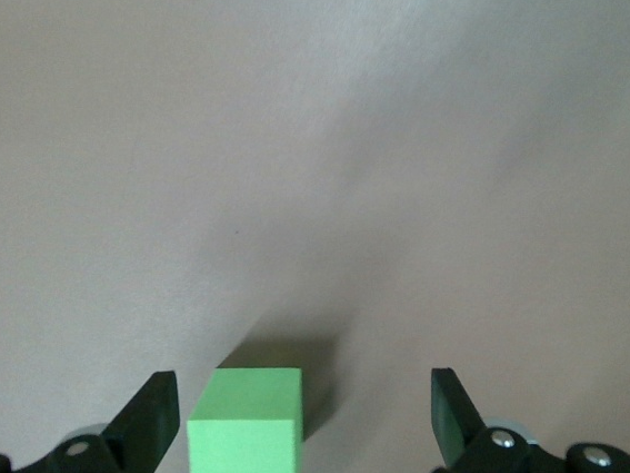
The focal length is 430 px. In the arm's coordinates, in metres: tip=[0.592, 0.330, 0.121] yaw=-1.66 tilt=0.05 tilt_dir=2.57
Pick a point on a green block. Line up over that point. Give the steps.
Green block: pixel (245, 425)
Where the gripper would land: (321, 279)
Gap right in the picture ≈ -0.040 m
Gap up in the picture ≈ -0.064 m
Picture right, in the arm's axes = (cos(yaw), sin(yaw)) = (cos(-1.66), sin(-1.66)) = (-0.089, -0.996)
Picture up, in the arm's axes = (-sin(yaw), cos(yaw)) = (0.996, -0.089)
Move = gap right · picture right + gap up · picture up = -0.040 · (-0.089, -0.996) + (-0.064) · (0.996, -0.089) = (-0.060, 0.046) m
New position = tip + move = (0.592, 0.330) + (-0.060, 0.046) = (0.532, 0.376) m
Length of the move = √((-0.060)² + 0.046²) = 0.076 m
Lined up before moving (within 0.02 m)? 0.076 ≥ 0.02, so no
